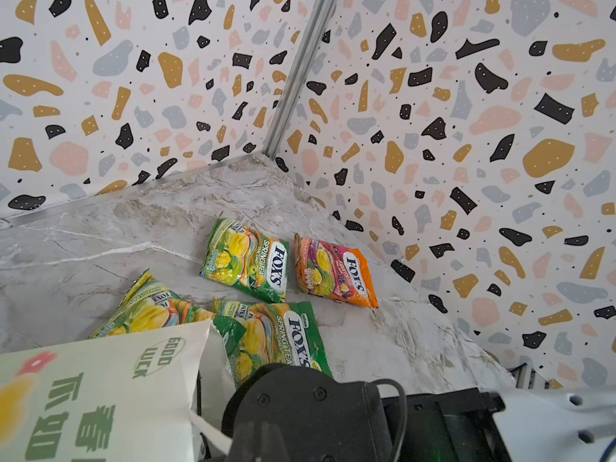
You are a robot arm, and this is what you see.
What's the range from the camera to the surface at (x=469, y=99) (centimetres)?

67.2 cm

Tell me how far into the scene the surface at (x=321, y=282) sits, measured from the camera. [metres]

0.576 m

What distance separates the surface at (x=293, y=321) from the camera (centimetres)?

50.4 cm

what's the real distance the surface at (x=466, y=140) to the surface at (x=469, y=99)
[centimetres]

6.5 cm

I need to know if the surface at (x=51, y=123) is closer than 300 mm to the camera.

no

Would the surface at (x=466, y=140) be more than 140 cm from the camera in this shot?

no

